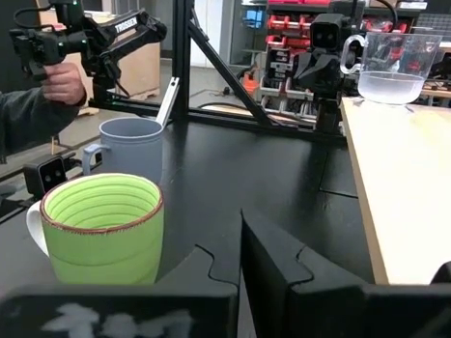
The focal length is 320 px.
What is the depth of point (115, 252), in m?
0.224
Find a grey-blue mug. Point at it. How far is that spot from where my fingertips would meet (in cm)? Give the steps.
Where the fingertips would meet: at (238, 218), depth ~ 10.9 cm
Grey-blue mug: at (130, 148), depth ~ 42.2 cm
Forward = object depth - fingertip depth = 42.2 - 10.9 = 31.3 cm
Right of the fingertips ~ -11.4 cm
Down from the fingertips ~ -4.1 cm
Total distance = sqrt(forward**2 + right**2 + down**2) = sqrt(31.3**2 + (-11.4)**2 + (-4.1)**2) = 33.6 cm
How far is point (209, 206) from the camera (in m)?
0.467
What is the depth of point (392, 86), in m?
0.404
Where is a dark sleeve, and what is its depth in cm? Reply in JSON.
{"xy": [1, 124], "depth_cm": 57.7}
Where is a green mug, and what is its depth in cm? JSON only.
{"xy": [96, 218], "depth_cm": 27.0}
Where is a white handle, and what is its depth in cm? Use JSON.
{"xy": [355, 38], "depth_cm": 52.5}
